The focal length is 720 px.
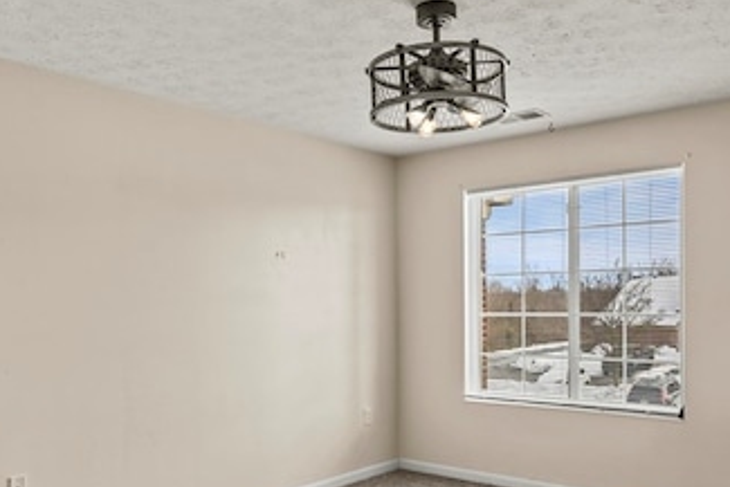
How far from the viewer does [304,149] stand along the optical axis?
15.9ft

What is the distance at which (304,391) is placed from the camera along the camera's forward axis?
471 centimetres

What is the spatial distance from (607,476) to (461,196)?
6.98 ft

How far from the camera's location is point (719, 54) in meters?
3.24

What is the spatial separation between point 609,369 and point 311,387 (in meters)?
1.94

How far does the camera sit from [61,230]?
3.59 meters

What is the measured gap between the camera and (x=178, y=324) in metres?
4.03

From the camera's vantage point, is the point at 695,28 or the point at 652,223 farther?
the point at 652,223

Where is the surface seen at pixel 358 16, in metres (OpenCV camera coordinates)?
(-0.02, -0.86, 2.86)

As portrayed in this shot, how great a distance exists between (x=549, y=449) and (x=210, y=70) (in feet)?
10.1

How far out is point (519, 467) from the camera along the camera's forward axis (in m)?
4.70

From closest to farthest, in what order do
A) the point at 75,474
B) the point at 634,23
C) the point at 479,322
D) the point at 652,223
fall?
the point at 634,23 → the point at 75,474 → the point at 652,223 → the point at 479,322

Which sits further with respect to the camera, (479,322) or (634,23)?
(479,322)

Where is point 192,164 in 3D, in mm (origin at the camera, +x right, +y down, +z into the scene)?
(-960, -428, 4177)

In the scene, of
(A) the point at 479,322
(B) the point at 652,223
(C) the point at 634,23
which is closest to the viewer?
(C) the point at 634,23

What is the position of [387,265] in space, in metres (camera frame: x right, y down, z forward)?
(0.18, 0.18, 5.44)

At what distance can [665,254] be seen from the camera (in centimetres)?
428

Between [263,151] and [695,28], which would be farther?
[263,151]

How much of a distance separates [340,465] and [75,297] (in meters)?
2.20

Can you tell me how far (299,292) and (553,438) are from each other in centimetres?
191

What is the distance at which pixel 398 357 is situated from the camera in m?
5.45

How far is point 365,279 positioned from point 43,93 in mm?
2450

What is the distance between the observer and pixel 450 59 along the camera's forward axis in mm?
2564
